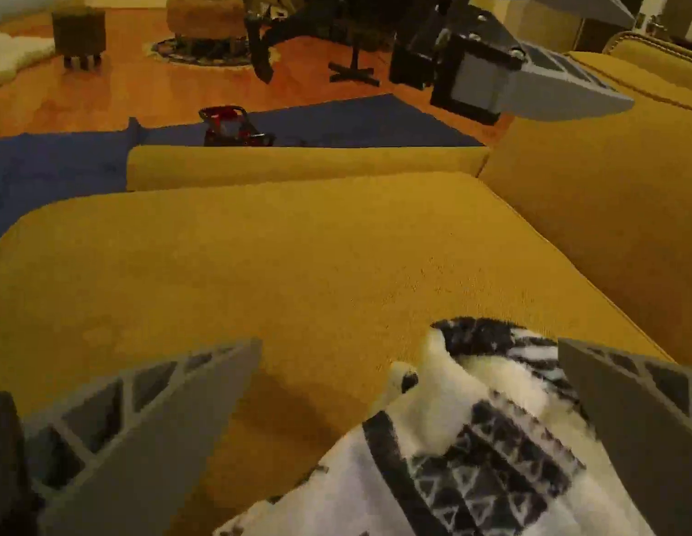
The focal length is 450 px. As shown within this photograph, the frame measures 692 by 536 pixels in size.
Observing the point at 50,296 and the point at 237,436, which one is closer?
the point at 237,436

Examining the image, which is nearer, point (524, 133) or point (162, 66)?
point (524, 133)

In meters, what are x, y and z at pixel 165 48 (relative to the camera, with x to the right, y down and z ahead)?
(-1.395, -1.635, 3.244)

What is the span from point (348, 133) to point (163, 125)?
0.939m

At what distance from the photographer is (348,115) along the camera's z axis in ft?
8.444

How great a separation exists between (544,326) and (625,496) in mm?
313

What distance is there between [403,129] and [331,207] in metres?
2.109

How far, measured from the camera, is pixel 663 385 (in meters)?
0.078

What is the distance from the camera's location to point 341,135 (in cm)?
233.0

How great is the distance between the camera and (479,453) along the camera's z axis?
168 mm

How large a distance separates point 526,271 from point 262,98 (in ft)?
8.271

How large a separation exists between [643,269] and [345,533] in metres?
0.476

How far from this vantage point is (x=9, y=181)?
1638mm

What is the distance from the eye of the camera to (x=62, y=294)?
1.328ft

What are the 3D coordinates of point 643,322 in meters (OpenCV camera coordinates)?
(0.339, 0.069, 0.464)

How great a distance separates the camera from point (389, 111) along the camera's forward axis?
2.709 meters

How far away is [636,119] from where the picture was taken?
1.749ft

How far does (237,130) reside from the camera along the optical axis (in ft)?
5.332

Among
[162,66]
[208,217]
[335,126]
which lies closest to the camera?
[208,217]

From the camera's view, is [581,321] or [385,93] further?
[385,93]

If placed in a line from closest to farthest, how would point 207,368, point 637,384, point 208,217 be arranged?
1. point 637,384
2. point 207,368
3. point 208,217

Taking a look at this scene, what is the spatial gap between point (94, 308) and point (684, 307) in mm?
592

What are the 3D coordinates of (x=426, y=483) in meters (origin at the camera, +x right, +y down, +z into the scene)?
(0.030, 0.085, 0.173)
